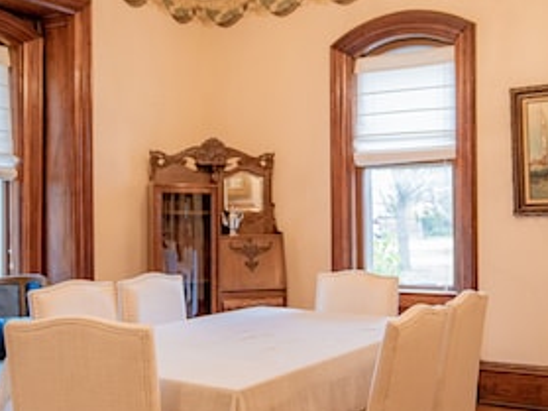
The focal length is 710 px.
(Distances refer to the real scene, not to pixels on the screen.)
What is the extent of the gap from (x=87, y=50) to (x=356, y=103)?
77.3 inches

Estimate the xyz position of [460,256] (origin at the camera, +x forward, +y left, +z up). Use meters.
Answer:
(4.76, -1.26, -0.35)

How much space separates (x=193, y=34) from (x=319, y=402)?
4.13m

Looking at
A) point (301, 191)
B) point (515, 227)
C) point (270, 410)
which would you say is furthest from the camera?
point (301, 191)

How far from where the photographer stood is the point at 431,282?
16.5 feet

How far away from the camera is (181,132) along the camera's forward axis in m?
5.72

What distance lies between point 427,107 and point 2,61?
292 cm

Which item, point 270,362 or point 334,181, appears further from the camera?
point 334,181

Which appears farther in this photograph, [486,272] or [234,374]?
[486,272]

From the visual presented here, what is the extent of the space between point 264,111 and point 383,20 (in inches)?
46.7

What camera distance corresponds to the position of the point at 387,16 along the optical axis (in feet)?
16.6

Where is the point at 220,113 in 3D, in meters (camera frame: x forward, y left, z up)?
(5.90, 0.44, 0.77)

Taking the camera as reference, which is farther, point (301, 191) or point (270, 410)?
point (301, 191)

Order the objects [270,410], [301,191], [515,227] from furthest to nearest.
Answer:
1. [301,191]
2. [515,227]
3. [270,410]

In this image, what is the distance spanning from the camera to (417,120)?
503cm

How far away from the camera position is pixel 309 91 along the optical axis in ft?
17.8

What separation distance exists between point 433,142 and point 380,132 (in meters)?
0.42

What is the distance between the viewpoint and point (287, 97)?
218 inches

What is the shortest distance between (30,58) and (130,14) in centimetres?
82

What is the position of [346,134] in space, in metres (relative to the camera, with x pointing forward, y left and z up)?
(5.26, -0.54, 0.52)

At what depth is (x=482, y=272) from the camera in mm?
4690

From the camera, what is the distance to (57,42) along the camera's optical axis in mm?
4889

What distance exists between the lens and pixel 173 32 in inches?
222
